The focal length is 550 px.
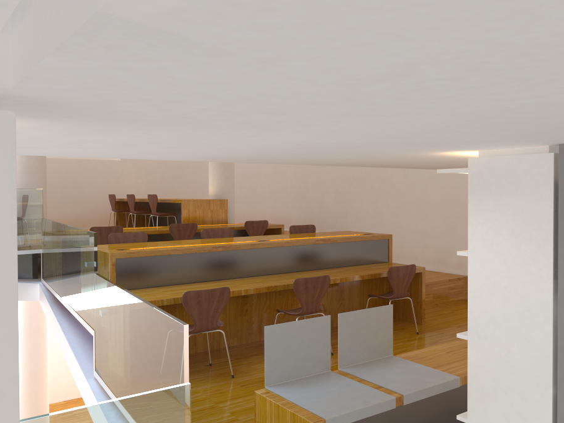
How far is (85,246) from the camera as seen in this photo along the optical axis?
4648mm

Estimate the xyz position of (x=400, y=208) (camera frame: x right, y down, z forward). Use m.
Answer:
(1.74, -0.05, 7.99)

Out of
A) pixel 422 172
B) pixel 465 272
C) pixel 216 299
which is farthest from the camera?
pixel 422 172

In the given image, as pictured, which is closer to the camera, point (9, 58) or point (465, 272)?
point (9, 58)

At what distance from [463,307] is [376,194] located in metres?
2.41

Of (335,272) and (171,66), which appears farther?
(335,272)

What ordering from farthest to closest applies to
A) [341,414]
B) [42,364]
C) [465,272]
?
[42,364] > [465,272] > [341,414]

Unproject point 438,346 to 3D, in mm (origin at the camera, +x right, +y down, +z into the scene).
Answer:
(1071, 924, 3763)

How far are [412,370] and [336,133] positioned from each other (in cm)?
217

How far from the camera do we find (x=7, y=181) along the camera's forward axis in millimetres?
900

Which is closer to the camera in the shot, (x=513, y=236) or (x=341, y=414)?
(x=513, y=236)

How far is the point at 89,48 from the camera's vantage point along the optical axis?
0.62 meters

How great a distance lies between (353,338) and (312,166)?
655 centimetres

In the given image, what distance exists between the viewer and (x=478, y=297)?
6.88 feet

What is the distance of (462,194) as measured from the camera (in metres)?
7.10

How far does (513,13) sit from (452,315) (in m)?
6.08

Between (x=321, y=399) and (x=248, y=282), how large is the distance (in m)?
2.11

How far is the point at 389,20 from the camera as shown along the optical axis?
51 cm

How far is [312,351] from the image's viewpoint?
3168 mm

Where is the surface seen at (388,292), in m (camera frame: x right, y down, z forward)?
(1.08, 0.82, 5.57)

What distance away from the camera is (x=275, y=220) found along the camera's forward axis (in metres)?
10.7

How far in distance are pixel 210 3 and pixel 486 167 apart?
1790 mm

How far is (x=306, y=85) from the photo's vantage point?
827 mm
